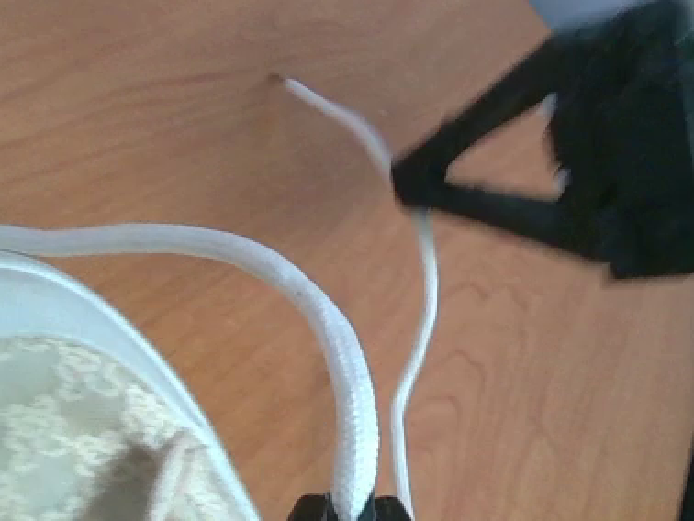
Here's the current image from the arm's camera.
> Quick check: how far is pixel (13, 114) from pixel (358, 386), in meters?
0.191 m
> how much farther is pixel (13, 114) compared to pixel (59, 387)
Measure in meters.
0.082 m
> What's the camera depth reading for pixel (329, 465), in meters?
0.246 m
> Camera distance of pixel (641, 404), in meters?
0.388 m
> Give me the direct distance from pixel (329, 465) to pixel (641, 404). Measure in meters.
0.220 m
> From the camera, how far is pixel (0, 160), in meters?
0.227 m
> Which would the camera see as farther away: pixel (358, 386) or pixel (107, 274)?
Pixel (107, 274)
